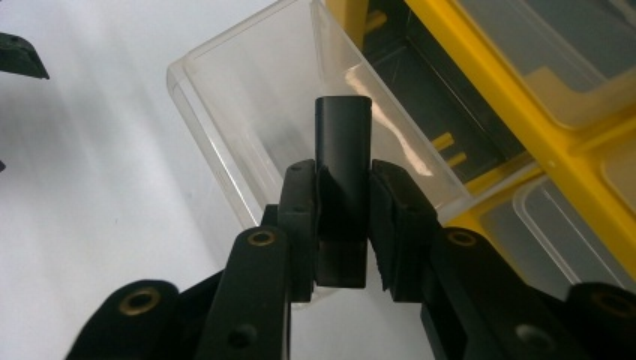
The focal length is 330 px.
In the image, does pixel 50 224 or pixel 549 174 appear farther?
pixel 50 224

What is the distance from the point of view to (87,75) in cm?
25.8

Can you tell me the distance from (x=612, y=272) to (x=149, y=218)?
24.7 centimetres

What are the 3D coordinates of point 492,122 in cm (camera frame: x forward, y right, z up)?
(20.4, 11.0, 3.6)

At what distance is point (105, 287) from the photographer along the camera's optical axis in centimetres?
21.6

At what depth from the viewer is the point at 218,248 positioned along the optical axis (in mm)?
220

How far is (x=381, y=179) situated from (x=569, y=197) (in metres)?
0.071

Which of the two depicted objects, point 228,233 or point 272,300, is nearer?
point 272,300

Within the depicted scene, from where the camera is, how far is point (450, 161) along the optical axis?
211mm

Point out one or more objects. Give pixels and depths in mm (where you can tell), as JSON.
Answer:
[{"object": "small black block", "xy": [342, 143], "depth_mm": 91}, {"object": "clear drawer", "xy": [300, 113]}]

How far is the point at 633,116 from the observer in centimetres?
8.9

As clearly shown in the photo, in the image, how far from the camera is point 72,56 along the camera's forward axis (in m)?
0.263

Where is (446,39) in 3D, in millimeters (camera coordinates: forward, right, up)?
(124, 49, 53)

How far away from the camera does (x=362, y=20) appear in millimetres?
199

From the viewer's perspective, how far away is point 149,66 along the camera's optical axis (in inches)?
10.16

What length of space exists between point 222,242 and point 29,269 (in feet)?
0.439

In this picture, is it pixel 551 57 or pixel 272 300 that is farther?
pixel 551 57

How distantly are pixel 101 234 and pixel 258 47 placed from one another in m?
0.173
